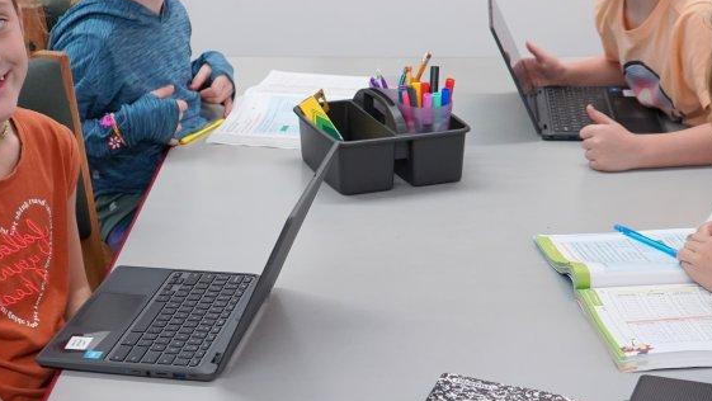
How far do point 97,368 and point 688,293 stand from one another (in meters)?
0.69

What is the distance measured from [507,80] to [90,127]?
858mm

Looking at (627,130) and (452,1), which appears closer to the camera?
(627,130)

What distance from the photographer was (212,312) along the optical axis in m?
1.44

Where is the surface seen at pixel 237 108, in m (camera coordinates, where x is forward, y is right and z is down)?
(2.30, -0.21, -0.16)

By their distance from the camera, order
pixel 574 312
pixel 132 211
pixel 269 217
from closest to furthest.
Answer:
pixel 574 312 → pixel 269 217 → pixel 132 211

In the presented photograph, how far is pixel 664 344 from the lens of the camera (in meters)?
1.34

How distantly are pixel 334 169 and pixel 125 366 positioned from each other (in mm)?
607

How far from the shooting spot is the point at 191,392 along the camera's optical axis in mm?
1285

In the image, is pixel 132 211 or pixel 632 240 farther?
pixel 132 211

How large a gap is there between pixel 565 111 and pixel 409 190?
454 millimetres

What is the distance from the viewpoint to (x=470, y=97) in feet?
7.91

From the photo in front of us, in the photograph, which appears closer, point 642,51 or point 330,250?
point 330,250

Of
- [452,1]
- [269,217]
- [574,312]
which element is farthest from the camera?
[452,1]

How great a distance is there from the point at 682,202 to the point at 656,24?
516 mm

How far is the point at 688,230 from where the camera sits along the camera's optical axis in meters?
1.70

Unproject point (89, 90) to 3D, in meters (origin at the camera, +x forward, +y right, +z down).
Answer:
(2.15, -0.44, -0.18)

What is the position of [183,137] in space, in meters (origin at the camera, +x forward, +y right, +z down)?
(2.14, -0.29, -0.10)

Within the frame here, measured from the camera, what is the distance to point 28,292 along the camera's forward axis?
156 cm

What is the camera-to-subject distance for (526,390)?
1226 mm

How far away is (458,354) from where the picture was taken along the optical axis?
1349mm

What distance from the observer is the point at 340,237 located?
1.70 metres

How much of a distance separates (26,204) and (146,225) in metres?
0.23
